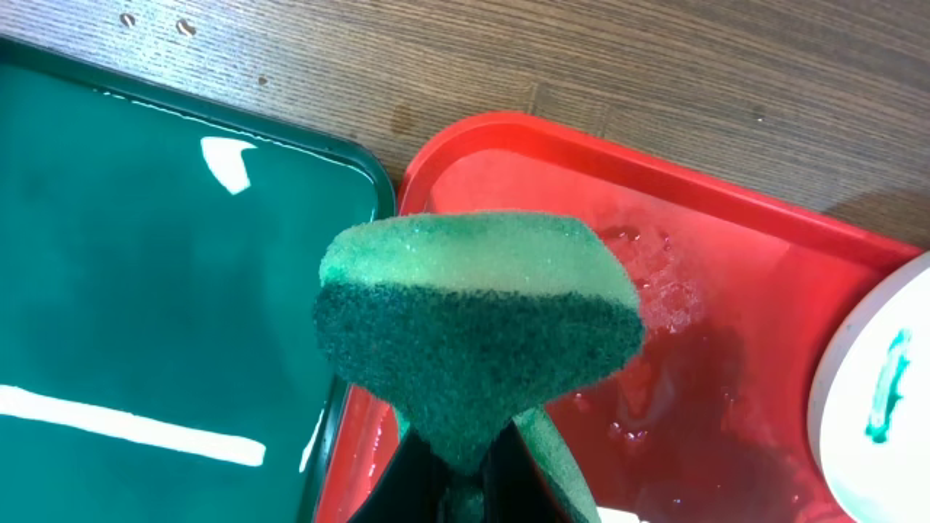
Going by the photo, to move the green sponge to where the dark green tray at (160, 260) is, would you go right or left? left
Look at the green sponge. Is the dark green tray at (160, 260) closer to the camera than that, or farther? farther
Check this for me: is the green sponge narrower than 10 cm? yes
